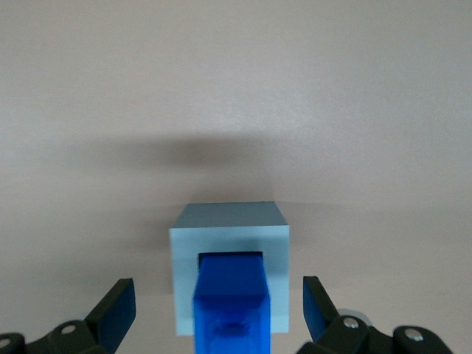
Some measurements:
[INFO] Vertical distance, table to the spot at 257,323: 5.5in
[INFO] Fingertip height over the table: 5.6in
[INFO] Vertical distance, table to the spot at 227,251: 3.1in
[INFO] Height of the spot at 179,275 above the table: 3.1in
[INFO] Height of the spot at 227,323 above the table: 5.5in
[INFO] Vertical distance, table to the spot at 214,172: 0.0in
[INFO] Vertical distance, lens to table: 11.3in
